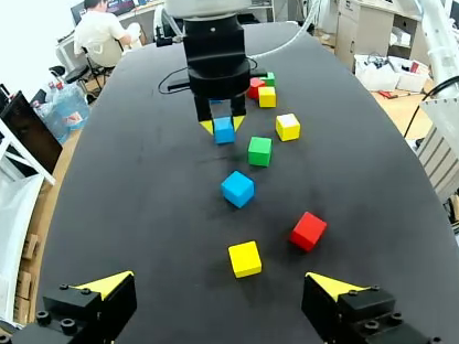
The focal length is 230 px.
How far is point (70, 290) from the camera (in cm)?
7.5
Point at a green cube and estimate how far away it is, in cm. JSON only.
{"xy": [259, 147], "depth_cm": 32.5}
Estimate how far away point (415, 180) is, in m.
0.281
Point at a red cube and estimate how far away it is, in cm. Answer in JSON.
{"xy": [311, 227], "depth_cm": 24.8}
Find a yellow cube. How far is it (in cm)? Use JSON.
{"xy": [245, 258], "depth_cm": 24.2}
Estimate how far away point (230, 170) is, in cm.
34.7
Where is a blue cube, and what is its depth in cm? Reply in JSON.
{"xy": [237, 186], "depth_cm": 29.4}
